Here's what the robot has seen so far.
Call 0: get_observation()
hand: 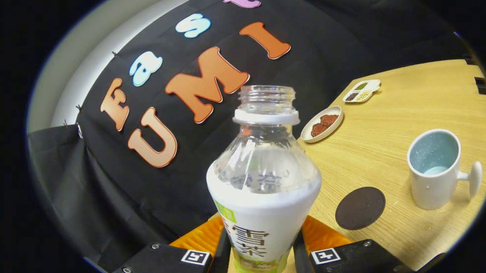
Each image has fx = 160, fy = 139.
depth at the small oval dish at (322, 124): 60 cm
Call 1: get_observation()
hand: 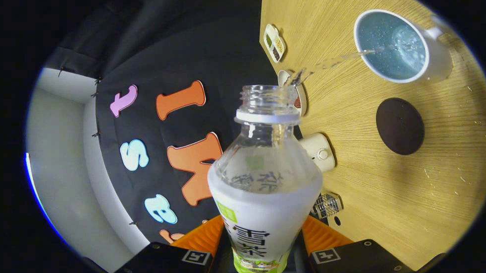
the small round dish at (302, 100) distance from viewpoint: 49 cm
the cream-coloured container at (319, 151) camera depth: 39 cm
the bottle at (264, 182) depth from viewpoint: 7 cm
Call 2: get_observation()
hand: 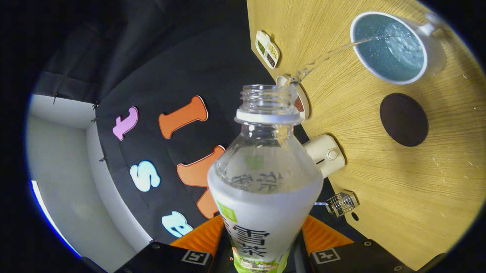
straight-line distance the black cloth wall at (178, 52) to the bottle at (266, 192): 118 cm
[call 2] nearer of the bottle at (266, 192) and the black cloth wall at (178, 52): The bottle
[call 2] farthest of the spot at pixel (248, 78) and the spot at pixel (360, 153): The spot at pixel (248, 78)
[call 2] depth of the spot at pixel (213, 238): 9 cm
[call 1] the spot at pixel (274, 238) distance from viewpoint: 7 cm
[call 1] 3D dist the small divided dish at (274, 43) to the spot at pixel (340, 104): 40 cm
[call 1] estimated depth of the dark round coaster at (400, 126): 15 cm
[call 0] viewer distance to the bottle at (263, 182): 7 cm
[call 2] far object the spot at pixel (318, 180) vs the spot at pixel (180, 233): The spot at pixel (180, 233)
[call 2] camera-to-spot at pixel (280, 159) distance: 7 cm
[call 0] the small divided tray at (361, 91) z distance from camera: 54 cm
